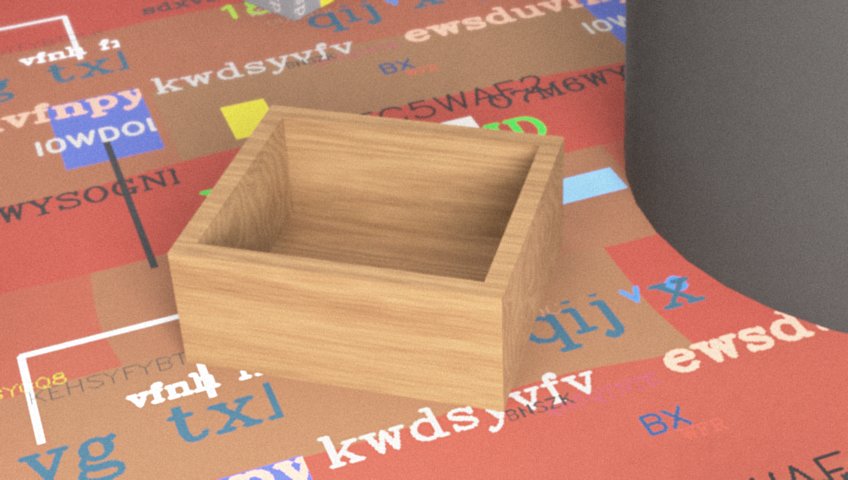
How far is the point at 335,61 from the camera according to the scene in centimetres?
56.5

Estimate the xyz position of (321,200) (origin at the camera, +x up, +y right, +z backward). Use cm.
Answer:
(1.3, -3.3, -47.3)

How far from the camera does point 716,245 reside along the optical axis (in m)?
0.44

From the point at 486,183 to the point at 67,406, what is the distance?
139 millimetres

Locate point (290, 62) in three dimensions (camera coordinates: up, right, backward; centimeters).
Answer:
(6.8, -5.1, -56.6)

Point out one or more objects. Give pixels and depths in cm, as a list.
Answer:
- tray [378,221]: 47.1 cm

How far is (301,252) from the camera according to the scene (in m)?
0.46

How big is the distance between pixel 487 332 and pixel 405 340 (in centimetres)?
2.4

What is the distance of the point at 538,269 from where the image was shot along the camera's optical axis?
427 mm

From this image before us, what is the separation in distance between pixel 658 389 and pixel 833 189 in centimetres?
7.1

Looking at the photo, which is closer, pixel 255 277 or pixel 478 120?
pixel 255 277

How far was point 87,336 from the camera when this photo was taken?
436 mm

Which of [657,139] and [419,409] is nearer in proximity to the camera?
[419,409]

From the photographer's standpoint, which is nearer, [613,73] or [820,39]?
[820,39]

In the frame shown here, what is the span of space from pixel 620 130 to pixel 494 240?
0.08m

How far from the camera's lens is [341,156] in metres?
0.46

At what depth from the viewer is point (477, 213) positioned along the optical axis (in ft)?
1.50

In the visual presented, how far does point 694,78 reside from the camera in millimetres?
416
